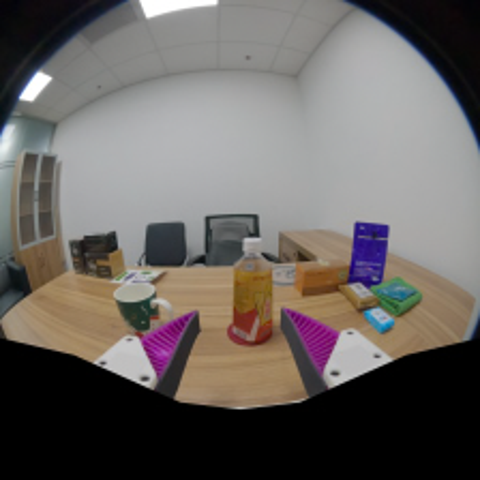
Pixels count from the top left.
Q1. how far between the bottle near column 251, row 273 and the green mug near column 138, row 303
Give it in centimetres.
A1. Estimated: 20.0 cm.

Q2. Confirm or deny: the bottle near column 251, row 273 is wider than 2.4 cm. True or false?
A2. true

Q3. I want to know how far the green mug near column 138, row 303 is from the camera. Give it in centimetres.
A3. Roughly 27.0 cm from the viewpoint.

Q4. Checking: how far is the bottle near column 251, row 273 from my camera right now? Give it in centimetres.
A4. Around 27.4 cm.

